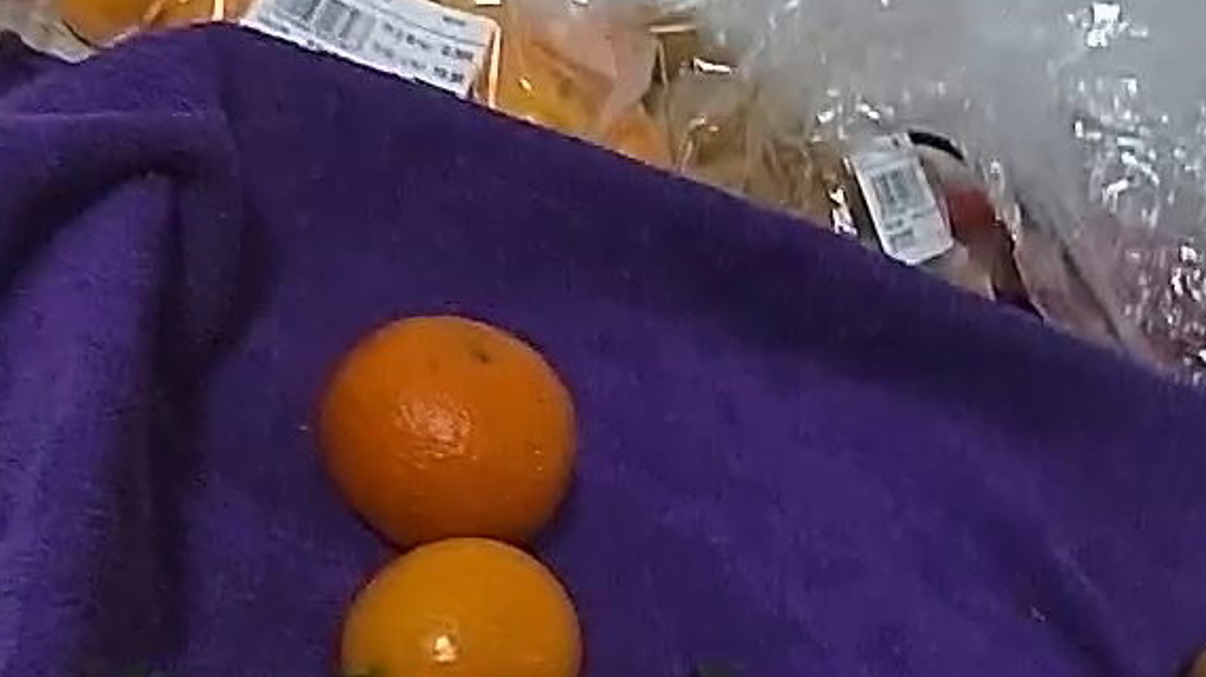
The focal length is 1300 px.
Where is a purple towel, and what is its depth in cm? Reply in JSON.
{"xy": [951, 534], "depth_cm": 27.9}
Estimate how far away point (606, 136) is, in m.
0.317
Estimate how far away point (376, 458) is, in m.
0.199
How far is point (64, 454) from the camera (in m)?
0.155
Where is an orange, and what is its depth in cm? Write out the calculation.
Pixel: (448, 418)
Opposite edges: (317, 435), (574, 425)
Size in the image = sqrt((574 - 317)^2 + (435 - 425)^2) = 257 px
True size: about 4.1 cm
Distance from the camera = focal length * true size / size in the image = 1300 * 4.1 / 257 = 20.7 cm
